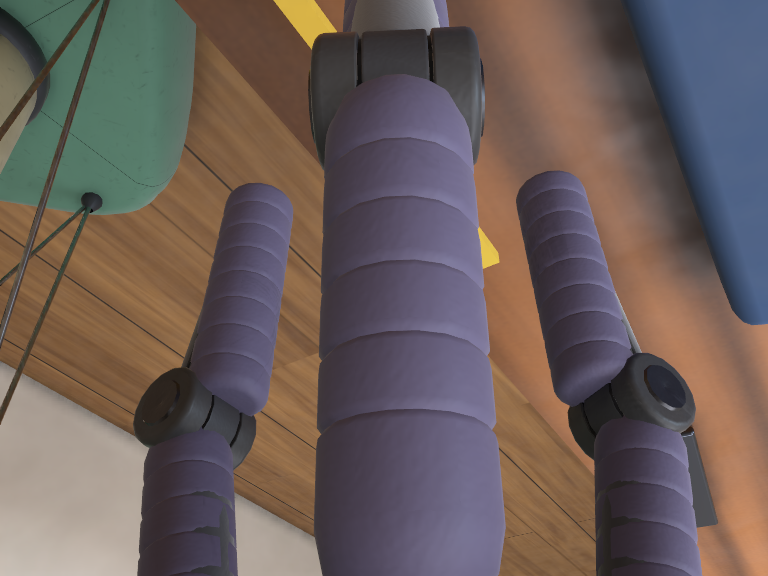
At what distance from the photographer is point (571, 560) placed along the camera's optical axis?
102.15 inches

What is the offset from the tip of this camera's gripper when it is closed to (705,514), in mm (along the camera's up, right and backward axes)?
(-151, 180, -287)

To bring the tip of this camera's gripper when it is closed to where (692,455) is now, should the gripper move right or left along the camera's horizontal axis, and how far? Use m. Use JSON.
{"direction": "right", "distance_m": 0.150}

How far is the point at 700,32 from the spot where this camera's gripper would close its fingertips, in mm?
88

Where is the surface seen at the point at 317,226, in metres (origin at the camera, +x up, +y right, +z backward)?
(0.112, -0.121, -1.325)

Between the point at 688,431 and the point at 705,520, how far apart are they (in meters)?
0.109

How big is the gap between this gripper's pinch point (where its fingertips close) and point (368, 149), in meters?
0.070

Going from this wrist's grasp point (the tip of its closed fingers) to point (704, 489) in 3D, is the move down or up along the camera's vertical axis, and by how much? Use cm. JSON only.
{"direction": "down", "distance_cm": 13.0}

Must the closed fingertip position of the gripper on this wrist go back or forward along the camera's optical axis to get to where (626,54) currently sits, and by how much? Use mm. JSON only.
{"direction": "forward", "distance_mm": 76}

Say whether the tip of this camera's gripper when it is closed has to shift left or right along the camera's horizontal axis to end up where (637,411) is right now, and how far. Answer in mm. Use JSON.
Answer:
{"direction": "right", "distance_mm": 35}

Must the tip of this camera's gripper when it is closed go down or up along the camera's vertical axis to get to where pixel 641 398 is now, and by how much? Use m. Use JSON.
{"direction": "down", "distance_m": 0.038}

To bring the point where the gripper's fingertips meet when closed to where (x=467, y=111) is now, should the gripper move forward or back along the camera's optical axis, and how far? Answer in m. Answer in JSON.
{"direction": "back", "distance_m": 0.063}

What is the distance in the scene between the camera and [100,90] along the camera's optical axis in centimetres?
87.2

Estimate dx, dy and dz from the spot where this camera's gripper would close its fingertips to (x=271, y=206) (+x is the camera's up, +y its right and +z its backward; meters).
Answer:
(-0.005, -0.025, -0.012)

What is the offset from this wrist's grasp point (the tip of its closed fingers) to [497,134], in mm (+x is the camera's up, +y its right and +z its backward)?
(26, 32, -97)

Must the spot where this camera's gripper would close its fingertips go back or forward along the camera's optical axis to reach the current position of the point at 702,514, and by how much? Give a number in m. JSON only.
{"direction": "forward", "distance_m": 0.287}

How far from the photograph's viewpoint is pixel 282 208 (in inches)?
5.74

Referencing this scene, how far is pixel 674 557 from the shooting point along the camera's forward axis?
96 mm
